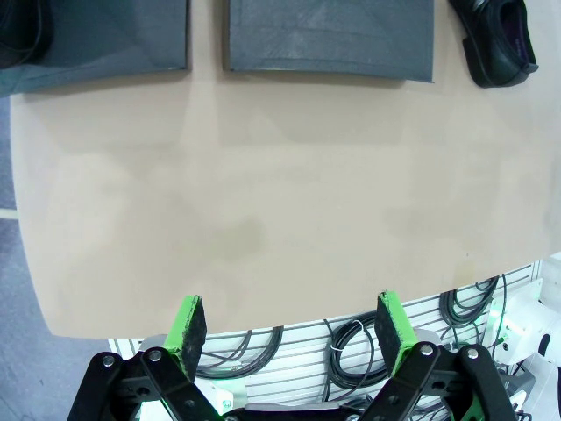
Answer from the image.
From the viewpoint of this shot, is the spot at pixel [394, 139] under 8.3 in away?
no
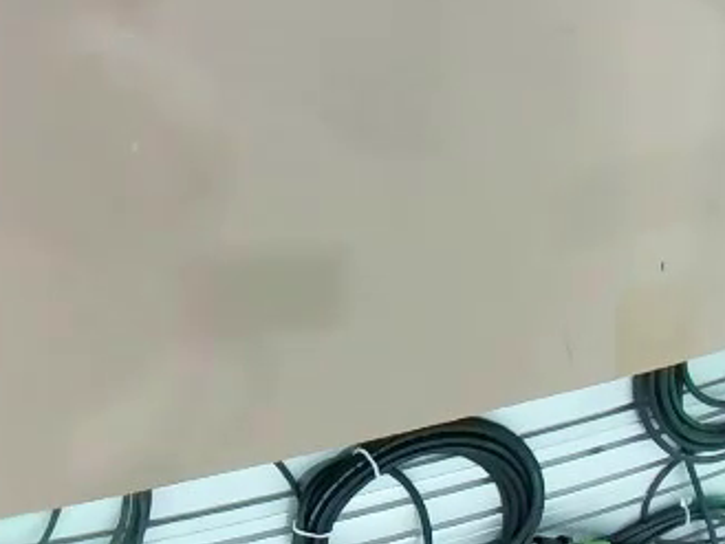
From the viewpoint of this shot, is the spot at pixel [208, 205] under 30 in away?
yes
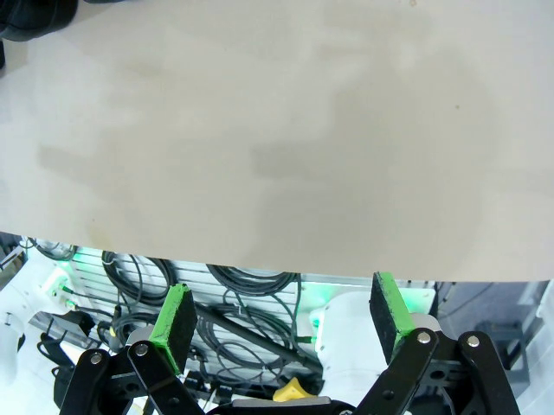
From the viewpoint of this shot, is the spot at pixel [206, 258] under 30 in away?
yes
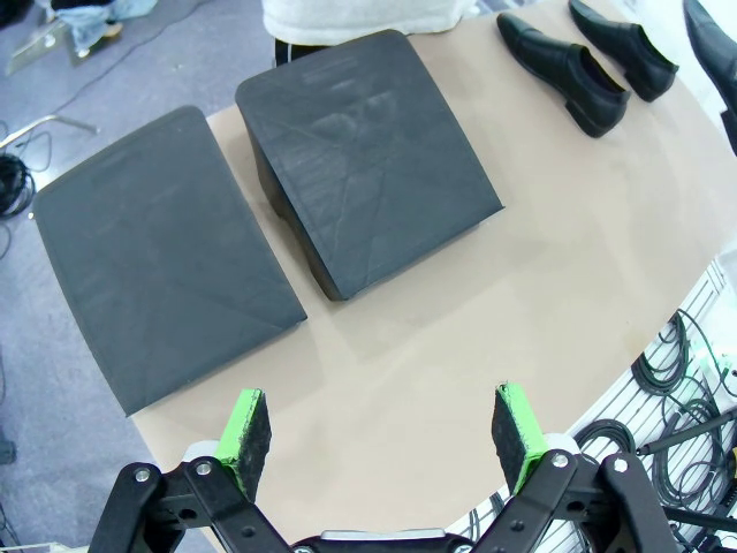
From the viewpoint of this shot, is the spot at pixel [271, 128] under 8.2 in away?
no
